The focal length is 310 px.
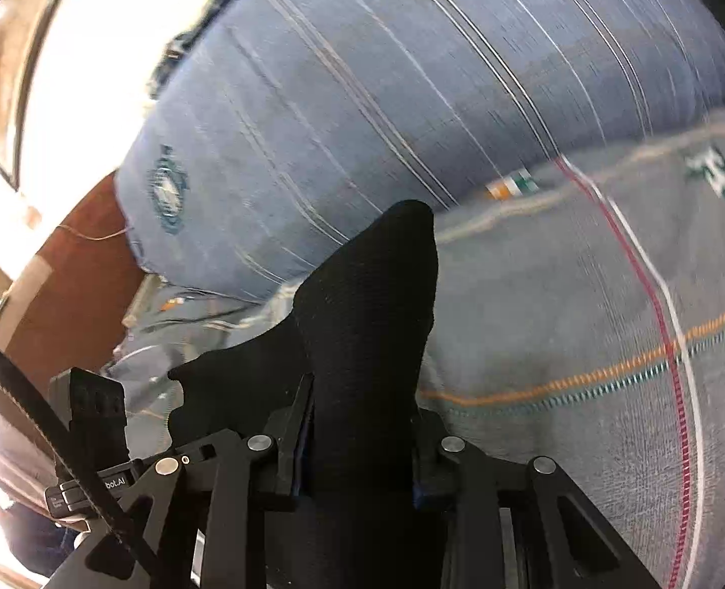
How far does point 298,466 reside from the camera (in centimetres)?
7.3

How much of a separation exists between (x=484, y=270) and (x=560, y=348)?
0.111 metres

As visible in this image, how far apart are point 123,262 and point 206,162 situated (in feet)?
1.400

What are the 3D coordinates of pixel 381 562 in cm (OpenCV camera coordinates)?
(0.6, 7.5, 6.3)

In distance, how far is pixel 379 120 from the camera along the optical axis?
1.099ft

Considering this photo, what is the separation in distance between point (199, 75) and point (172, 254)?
360mm

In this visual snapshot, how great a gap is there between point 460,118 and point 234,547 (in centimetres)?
39.8

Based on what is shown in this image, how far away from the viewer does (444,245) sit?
1.097 ft

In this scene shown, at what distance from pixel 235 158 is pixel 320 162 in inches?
5.60

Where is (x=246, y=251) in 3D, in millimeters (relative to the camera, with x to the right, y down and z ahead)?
(-193, -73, 490)

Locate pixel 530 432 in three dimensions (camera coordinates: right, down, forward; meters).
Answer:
(0.106, 0.085, 0.159)

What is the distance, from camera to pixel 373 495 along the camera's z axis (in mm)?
76

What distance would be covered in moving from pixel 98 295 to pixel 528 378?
32.79 inches

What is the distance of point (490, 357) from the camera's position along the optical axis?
0.211 meters

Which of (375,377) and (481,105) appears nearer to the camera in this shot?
(375,377)

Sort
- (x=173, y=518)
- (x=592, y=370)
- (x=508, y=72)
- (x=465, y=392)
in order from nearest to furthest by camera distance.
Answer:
(x=173, y=518) → (x=592, y=370) → (x=465, y=392) → (x=508, y=72)

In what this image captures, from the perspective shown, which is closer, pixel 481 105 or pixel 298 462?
pixel 298 462

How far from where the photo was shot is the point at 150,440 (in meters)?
0.375

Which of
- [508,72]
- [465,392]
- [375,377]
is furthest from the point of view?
[508,72]

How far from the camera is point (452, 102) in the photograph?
0.302 meters

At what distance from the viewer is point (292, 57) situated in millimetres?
310

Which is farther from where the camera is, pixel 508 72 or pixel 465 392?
pixel 508 72

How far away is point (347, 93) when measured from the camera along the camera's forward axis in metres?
0.324
